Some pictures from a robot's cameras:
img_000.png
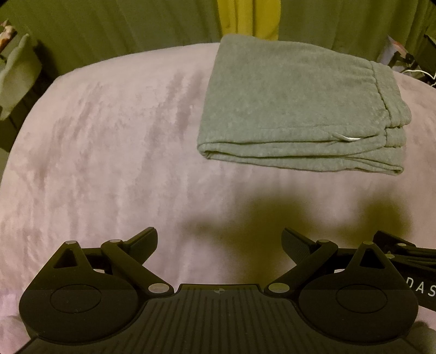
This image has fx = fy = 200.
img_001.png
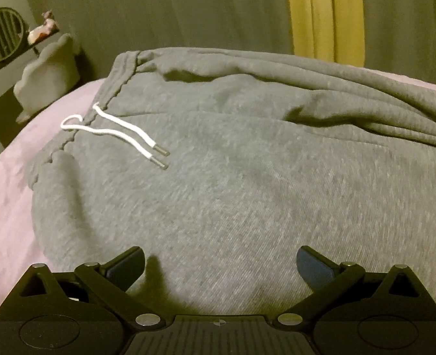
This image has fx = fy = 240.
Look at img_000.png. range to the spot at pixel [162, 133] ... 33.4 cm
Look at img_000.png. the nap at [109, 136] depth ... 35.2 cm
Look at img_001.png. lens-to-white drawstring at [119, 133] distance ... 27.4 cm
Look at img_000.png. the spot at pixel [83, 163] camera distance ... 34.3 cm
